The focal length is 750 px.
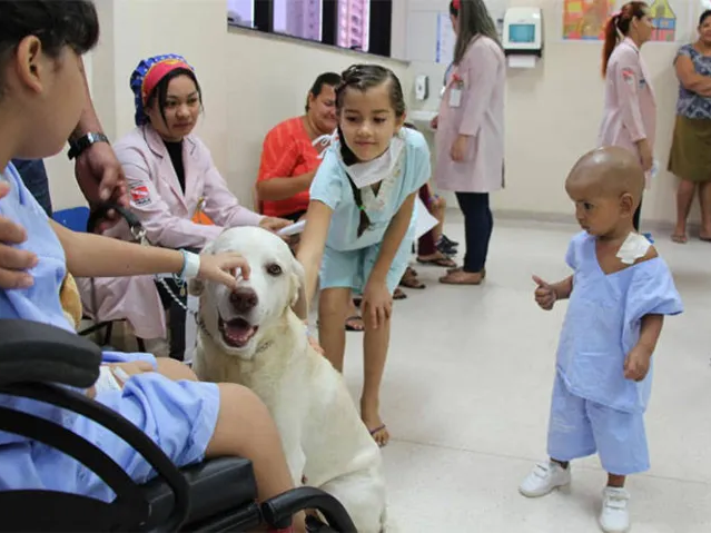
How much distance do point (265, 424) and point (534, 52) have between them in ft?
19.2

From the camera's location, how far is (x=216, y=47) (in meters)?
3.36

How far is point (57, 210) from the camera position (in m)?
2.60

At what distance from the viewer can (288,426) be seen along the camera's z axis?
1.59 metres

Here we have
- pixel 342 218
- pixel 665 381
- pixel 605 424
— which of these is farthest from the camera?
pixel 665 381

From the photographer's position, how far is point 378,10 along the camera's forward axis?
6699 mm

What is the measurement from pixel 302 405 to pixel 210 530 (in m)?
0.63

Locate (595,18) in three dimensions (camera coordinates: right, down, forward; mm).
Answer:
(1999, -2064, 6276)

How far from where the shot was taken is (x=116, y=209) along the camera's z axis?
2077 millimetres

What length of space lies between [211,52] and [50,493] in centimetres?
275

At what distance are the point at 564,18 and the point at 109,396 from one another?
6124 millimetres

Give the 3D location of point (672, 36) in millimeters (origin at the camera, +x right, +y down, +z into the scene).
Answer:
(2570, -1867, 6115)

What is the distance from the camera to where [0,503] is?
0.82 m

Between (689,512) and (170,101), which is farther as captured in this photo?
(170,101)

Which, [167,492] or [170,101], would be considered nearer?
[167,492]

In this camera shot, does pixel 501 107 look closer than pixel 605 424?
No

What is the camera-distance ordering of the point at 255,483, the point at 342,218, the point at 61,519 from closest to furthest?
1. the point at 61,519
2. the point at 255,483
3. the point at 342,218

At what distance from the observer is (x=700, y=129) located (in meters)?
5.78

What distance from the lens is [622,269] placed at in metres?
1.85

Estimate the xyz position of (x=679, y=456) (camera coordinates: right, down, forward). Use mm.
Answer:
(989, 581, 2304)

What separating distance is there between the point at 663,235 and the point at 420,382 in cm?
401

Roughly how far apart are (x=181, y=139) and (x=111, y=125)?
1.01ft

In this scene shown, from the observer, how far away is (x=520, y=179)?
6.76 m
